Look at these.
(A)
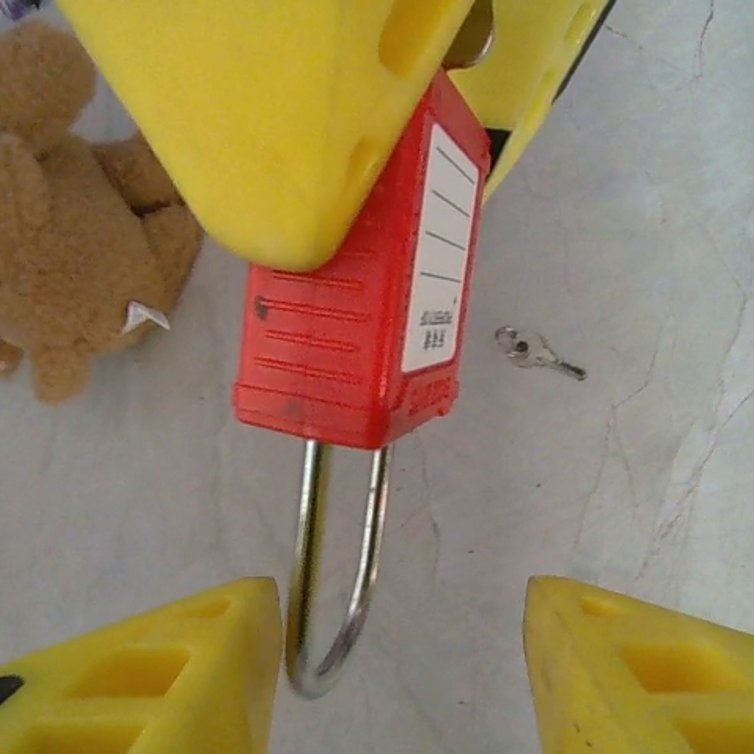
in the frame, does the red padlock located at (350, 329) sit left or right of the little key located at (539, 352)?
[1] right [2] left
[2]
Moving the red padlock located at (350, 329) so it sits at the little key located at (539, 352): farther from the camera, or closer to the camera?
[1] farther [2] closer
[1]
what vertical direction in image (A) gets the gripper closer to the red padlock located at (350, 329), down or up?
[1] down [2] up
[2]
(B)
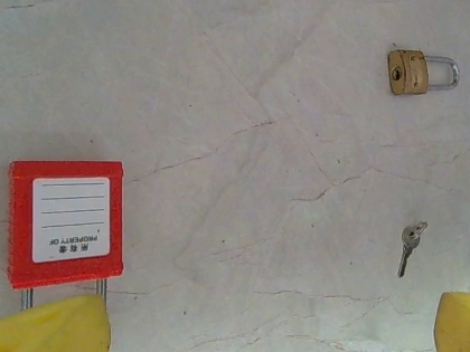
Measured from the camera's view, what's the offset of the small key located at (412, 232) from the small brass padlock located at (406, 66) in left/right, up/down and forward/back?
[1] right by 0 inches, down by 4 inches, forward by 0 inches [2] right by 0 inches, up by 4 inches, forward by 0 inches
[1]
